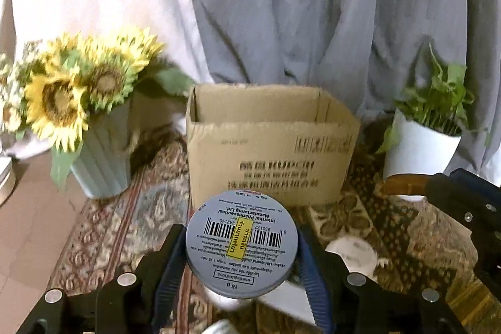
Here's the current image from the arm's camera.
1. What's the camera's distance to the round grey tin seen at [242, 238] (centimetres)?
9.8 centimetres from the camera.
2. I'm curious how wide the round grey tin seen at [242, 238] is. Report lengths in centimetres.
Best guess: 4.3 centimetres.
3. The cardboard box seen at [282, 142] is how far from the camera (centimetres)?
Roughly 31.8 centimetres.
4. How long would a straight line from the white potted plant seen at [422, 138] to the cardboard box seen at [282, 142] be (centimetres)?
Estimated: 23.6 centimetres.
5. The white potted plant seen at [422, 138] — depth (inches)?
13.4 inches, roughly.
